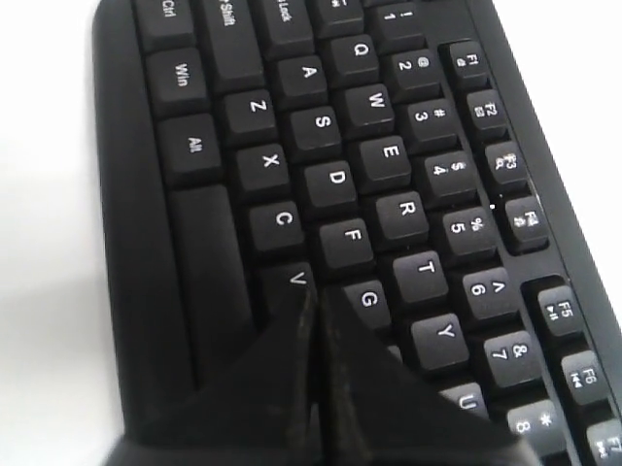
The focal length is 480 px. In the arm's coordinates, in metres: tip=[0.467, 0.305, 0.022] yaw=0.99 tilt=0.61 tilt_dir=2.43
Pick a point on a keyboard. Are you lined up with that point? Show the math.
Keyboard: at (298, 148)
Spot straight below the gripper: (311, 346)
Gap right in the picture ≈ -0.004 m
Gap up in the picture ≈ 0.059 m
Picture right, in the arm's axes = (cos(yaw), sin(yaw)) = (cos(0.99), sin(0.99)) = (0.549, 0.836)
Picture up, in the arm's axes = (-sin(yaw), cos(yaw)) = (-0.836, 0.549)
Move = gap right * picture right + gap up * picture up = -0.004 * (0.549, 0.836) + 0.059 * (-0.836, 0.549) = (-0.052, 0.029) m
Goal = tip + move = (0.467, 0.305) + (-0.052, 0.029) = (0.415, 0.334) m
Distance to move = sqrt((-0.052)^2 + 0.029^2) = 0.060 m
Lined up (within 0.02 m)? 0.060 >= 0.02, so no
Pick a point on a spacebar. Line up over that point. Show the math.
Spacebar: at (217, 301)
Spot straight below the gripper: (311, 346)
Gap right in the picture ≈ -0.026 m
Gap up in the picture ≈ 0.012 m
Picture right, in the arm's axes = (cos(yaw), sin(yaw)) = (cos(0.99), sin(0.99)) = (0.549, 0.836)
Picture up, in the arm's axes = (-sin(yaw), cos(yaw)) = (-0.836, 0.549)
Move = gap right * picture right + gap up * picture up = -0.026 * (0.549, 0.836) + 0.012 * (-0.836, 0.549) = (-0.024, -0.015) m
Goal = tip + move = (0.467, 0.305) + (-0.024, -0.015) = (0.443, 0.290) m
Distance to move = sqrt((-0.024)^2 + (-0.015)^2) = 0.028 m
Lined up before moving (within 0.02 m)? 0.028 >= 0.02, so no
